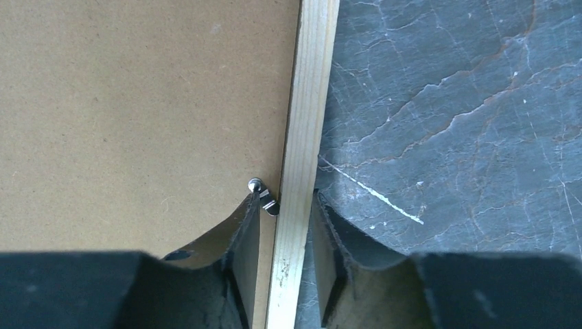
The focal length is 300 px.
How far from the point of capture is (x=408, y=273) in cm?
3.5

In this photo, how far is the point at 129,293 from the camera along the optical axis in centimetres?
3.1

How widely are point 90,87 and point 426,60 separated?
0.169 metres

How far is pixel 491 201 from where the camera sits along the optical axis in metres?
0.159

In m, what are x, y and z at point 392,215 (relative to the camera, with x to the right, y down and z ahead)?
(0.057, 0.028, 0.163)

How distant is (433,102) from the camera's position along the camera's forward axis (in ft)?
0.484

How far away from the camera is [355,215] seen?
0.164 meters

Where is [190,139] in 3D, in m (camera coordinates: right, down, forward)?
(-0.052, -0.014, 0.157)

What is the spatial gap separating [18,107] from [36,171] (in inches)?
1.40

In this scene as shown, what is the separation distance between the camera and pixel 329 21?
0.132 m

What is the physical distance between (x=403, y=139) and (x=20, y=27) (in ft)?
0.653

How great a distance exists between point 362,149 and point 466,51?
0.067m

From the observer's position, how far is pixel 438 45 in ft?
0.462

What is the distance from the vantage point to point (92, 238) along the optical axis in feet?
0.571

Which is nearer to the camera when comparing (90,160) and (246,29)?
(246,29)

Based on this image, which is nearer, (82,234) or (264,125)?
(264,125)
